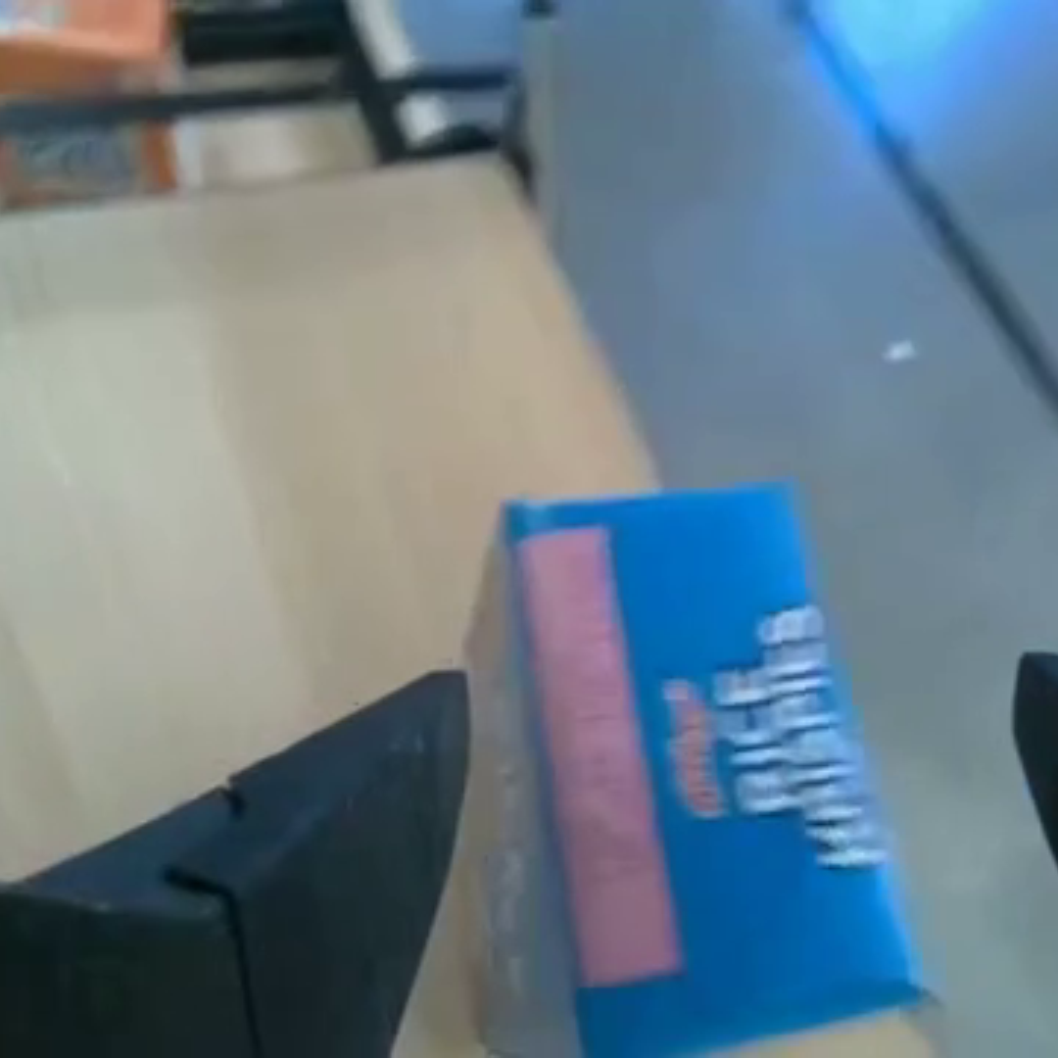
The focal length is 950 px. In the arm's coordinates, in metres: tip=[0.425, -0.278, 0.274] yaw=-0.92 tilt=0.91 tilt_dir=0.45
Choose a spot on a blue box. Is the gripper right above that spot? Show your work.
Blue box: at (700, 780)
Going straight down, the gripper lands at: (723, 719)
Gap right in the picture ≈ -0.003 m
Gap up in the picture ≈ -0.008 m
Picture right, in the arm's axes = (cos(yaw), sin(yaw)) = (cos(-0.92), sin(-0.92)) = (0.606, -0.796)
Picture up, in the arm's axes = (-sin(yaw), cos(yaw)) = (0.796, 0.606)
Move = gap right × picture right + gap up × picture up = -0.003 × (0.606, -0.796) + (-0.008) × (0.796, 0.606) = (-0.008, -0.002) m
New position = tip + move = (0.425, -0.278) + (-0.008, -0.002) = (0.417, -0.280) m
Distance to move = √((-0.008)² + (-0.002)²) = 0.008 m
Lined up (within 0.02 m)? 0.008 < 0.02, so yes
